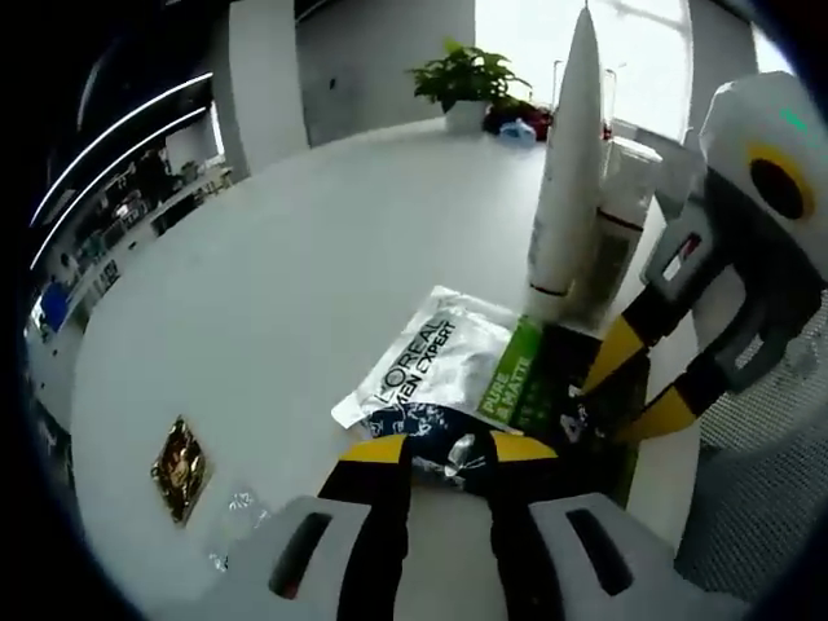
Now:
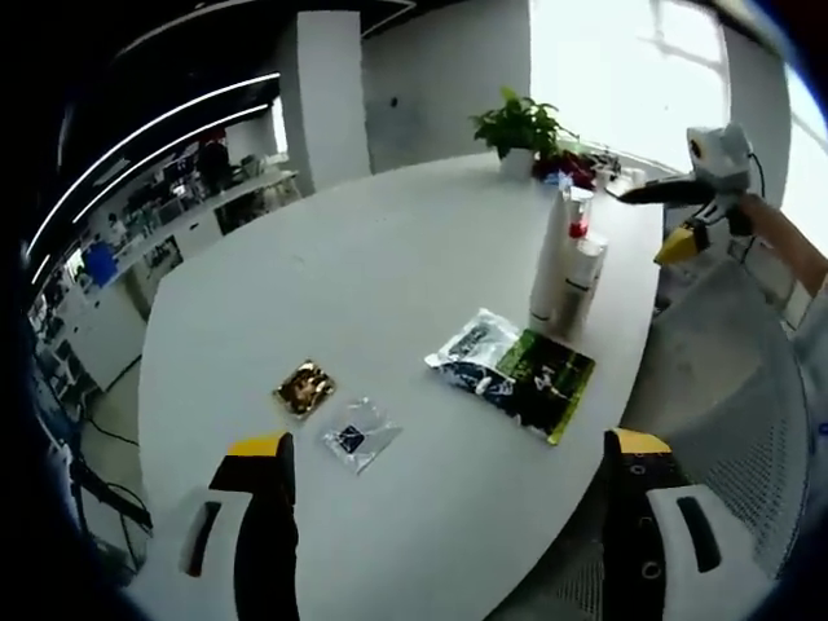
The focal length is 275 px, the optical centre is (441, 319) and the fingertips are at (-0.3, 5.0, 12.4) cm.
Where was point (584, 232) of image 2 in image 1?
[612, 136]
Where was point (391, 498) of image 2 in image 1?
out of view
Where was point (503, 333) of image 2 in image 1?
[483, 328]
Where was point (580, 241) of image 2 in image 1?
[618, 143]
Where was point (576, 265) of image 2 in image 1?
[620, 184]
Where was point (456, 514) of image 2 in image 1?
out of view
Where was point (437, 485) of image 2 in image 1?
out of view
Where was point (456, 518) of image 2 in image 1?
out of view
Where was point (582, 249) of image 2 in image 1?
[627, 152]
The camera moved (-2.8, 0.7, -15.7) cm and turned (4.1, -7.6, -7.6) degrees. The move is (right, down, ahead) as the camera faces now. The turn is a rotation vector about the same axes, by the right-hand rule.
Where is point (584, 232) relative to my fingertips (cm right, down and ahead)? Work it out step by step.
Match in image 1: (612, 136)
Lens distortion: too large to triangulate
Estimated depth ≈ 26.3 cm
Right of the camera ≈ 15.7 cm
Down from the camera ≈ -9.6 cm
From the fingertips = (right, down, depth) − fingertips = (15.7, -9.6, 26.3) − (-0.3, 5.0, 12.4) = (16.0, -14.6, 13.9) cm
Is that point where the fingertips would close? no
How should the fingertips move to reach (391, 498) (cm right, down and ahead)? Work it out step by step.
Match in image 1: out of view, so can't triangulate
Estimated depth ≈ 18.9 cm
Right of the camera ≈ -4.2 cm
Down from the camera ≈ 14.8 cm
From the fingertips = (right, down, depth) − fingertips = (-4.2, 14.8, 18.9) − (-0.3, 5.0, 12.4) = (-3.9, 9.8, 6.5) cm
Is that point where the fingertips would close? no
